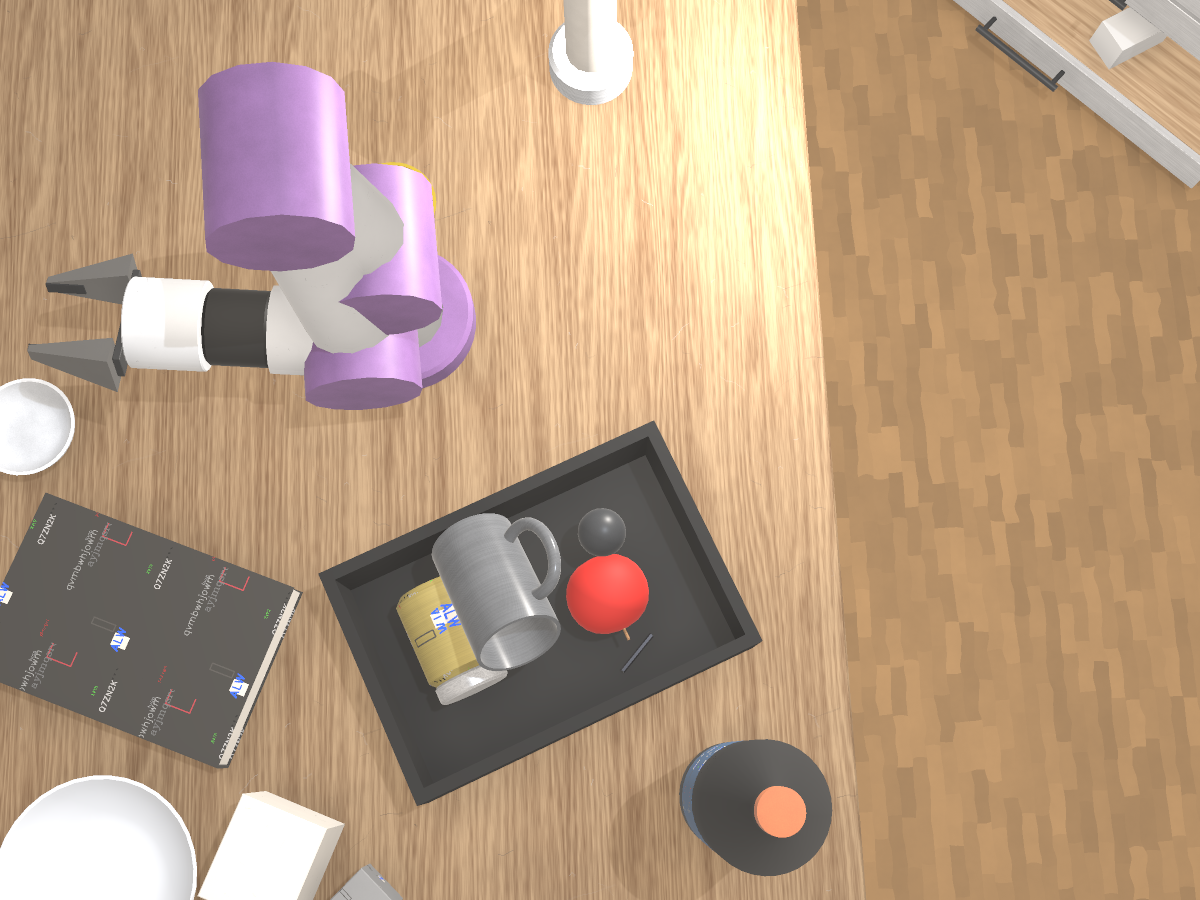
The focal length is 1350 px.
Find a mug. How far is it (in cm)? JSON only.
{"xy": [499, 588], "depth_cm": 102.2}
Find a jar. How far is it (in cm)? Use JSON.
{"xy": [442, 643], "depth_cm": 108.2}
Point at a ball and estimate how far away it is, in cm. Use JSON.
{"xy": [601, 532], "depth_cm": 109.0}
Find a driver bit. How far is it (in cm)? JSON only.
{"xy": [637, 653], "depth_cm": 114.0}
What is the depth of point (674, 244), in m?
1.228
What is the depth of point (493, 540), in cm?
105.2
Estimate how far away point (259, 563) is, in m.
1.163
